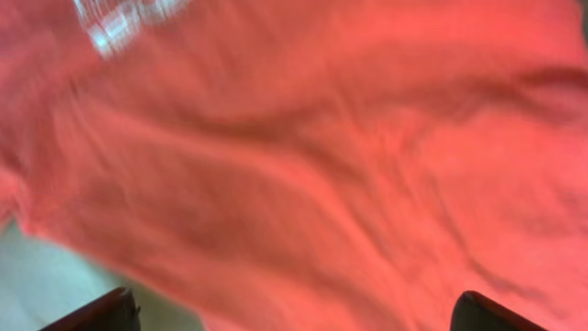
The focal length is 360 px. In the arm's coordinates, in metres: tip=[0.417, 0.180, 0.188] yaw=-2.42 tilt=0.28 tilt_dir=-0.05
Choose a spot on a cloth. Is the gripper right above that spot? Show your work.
Cloth: at (333, 151)
Where the gripper would land: (346, 164)
Error right in the picture ≈ -0.011 m
Error up in the picture ≈ 0.011 m
Picture right, in the arm's axes = (cos(yaw), sin(yaw)) = (cos(-2.42), sin(-2.42)) = (-0.751, -0.661)
Picture up, in the arm's axes = (-sin(yaw), cos(yaw)) = (0.661, -0.751)
Move = error right × picture right + error up × picture up = -0.011 × (-0.751, -0.661) + 0.011 × (0.661, -0.751) = (0.016, -0.001) m
New position = tip + move = (0.417, 0.180) + (0.016, -0.001) = (0.433, 0.179) m
Distance to move = √(0.016² + (-0.001)²) = 0.016 m
Lined up (within 0.02 m)? 0.016 < 0.02, so yes
